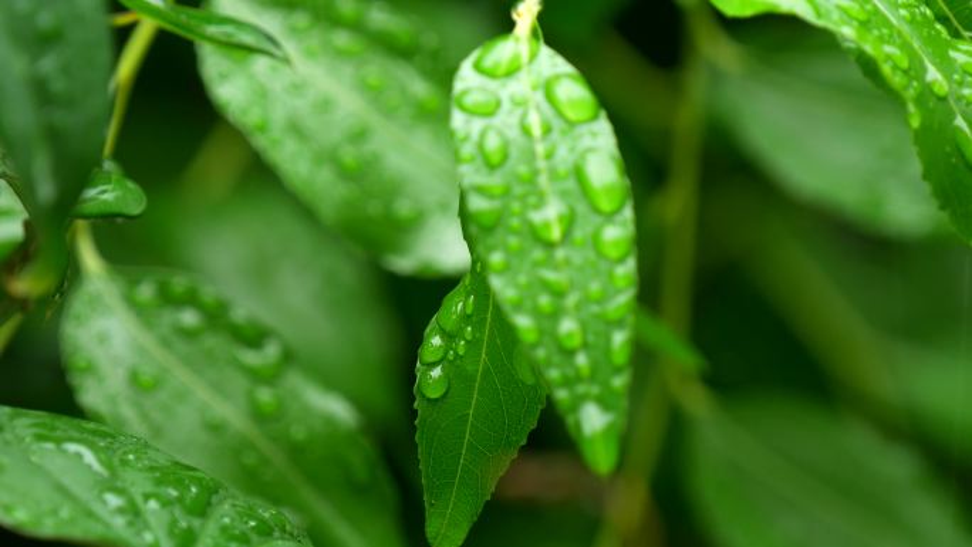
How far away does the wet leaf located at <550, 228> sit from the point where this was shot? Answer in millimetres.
Approx. 205 mm.
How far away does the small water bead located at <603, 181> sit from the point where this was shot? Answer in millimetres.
Approx. 205 mm.
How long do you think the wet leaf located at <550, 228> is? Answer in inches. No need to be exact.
Approx. 2 in.
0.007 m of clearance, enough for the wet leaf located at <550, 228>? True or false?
False.
